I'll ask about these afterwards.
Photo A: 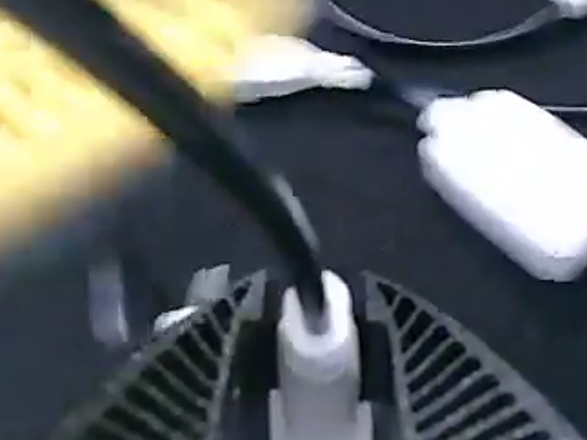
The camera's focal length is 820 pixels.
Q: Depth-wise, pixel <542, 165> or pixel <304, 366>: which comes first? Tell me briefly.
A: Pixel <304, 366>, by the look of it.
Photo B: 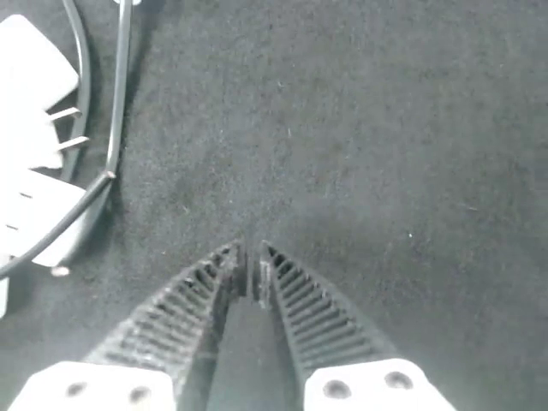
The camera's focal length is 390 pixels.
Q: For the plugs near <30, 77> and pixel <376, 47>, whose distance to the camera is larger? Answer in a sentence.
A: Pixel <376, 47> is more distant.
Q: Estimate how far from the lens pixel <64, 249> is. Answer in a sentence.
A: Its depth is about 146 millimeters.
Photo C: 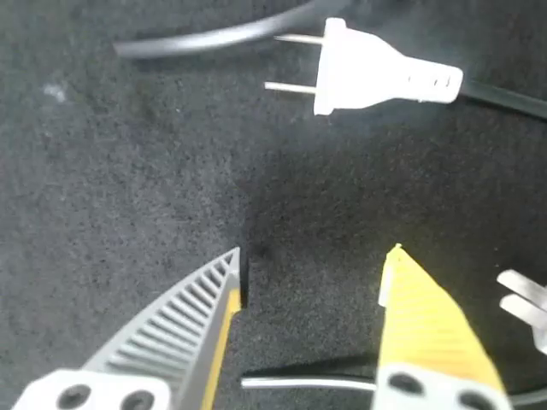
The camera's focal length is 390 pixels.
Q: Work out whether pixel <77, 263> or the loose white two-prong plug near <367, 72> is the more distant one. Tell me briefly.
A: Probably pixel <77, 263>.
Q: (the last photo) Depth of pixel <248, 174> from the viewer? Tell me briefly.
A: Roughly 121 millimeters from the viewpoint.
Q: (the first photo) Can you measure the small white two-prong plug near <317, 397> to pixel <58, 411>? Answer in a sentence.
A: I'd say 123 millimeters.
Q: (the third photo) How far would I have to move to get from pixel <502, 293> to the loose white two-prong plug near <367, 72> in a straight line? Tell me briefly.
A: Looks like 85 millimeters.
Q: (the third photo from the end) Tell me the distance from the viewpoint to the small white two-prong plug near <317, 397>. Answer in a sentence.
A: It's roughly 120 millimeters from the lens.
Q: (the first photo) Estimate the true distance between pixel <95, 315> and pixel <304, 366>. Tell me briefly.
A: Looks like 128 millimeters.
